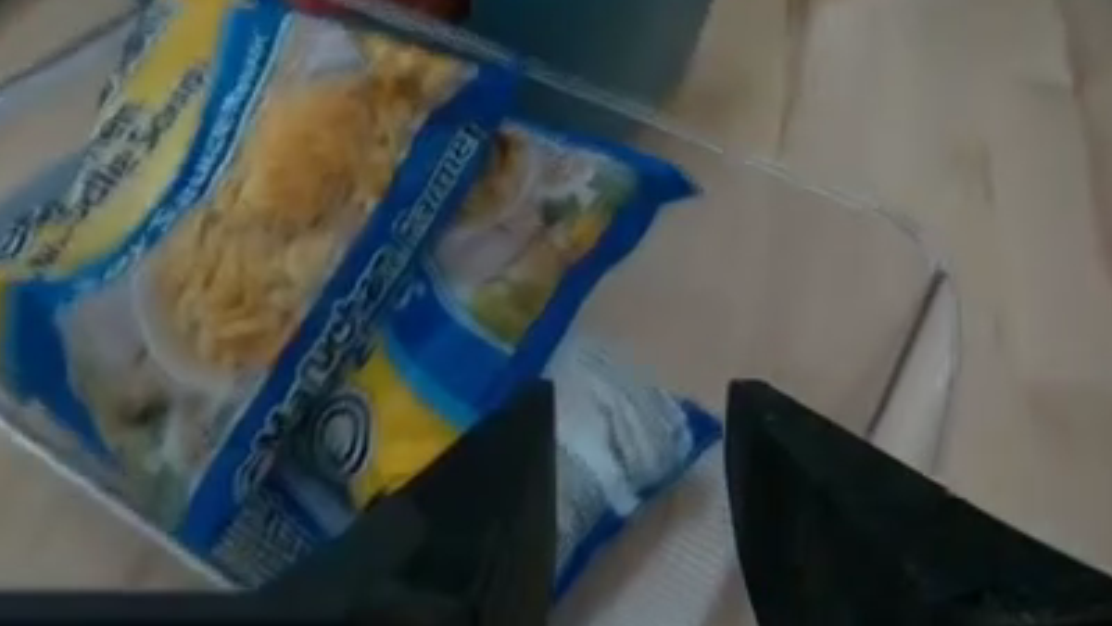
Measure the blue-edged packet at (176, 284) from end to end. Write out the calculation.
Real span ≈ 11.8 cm
Edge pixels: (70, 427), (363, 34)
Span in pixels = √((363 - 70)² + (427 - 34)²) = 490 px
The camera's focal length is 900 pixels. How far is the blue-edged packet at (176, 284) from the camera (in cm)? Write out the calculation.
Distance from the camera = focal length · real span / span in pixels = 900 · 11.8 / 490 = 21.7 cm
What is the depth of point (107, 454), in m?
0.209
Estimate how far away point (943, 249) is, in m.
0.352
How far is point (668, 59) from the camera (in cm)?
35.4
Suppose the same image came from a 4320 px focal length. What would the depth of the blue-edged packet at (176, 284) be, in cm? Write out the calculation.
Distance from the camera = focal length · real span / span in pixels = 4320 · 11.8 / 490 = 104.0 cm
